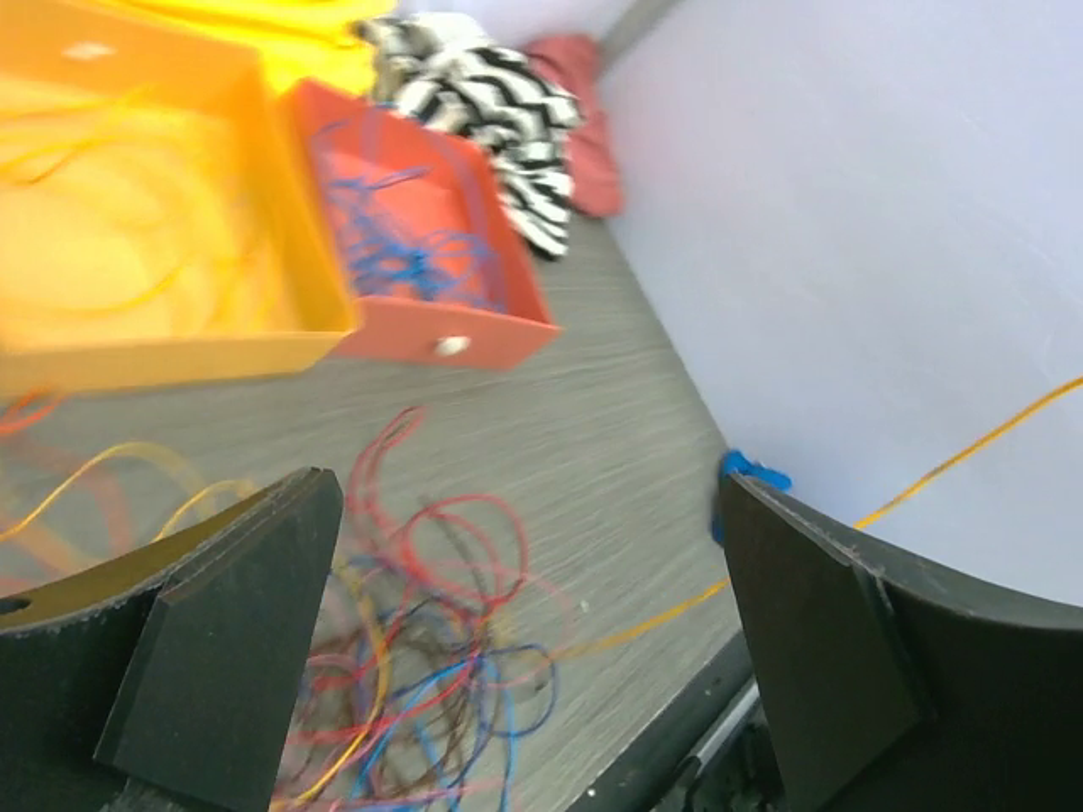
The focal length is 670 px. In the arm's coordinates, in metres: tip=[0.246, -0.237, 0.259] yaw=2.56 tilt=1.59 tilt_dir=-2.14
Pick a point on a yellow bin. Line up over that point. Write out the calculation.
Yellow bin: pixel (166, 257)
Going straight down, the gripper lands at: (180, 730)
Gap right in the picture: about -0.095 m
Gap up in the picture: about 0.237 m
Picture right, in the arm's axes = (cos(yaw), sin(yaw)) = (cos(2.56), sin(2.56)) = (-0.836, 0.549)
Picture up, in the arm's axes = (-sin(yaw), cos(yaw)) = (-0.549, -0.836)
Move = gap right * picture right + gap up * picture up = -0.095 * (-0.836, 0.549) + 0.237 * (-0.549, -0.836) = (-0.051, -0.250) m
Goal = tip + move = (0.246, -0.237) + (-0.051, -0.250) = (0.195, -0.487) m
Distance to move = sqrt((-0.051)^2 + (-0.250)^2) = 0.255 m
Lined up before the move (within 0.02 m)? 0.255 >= 0.02, so no
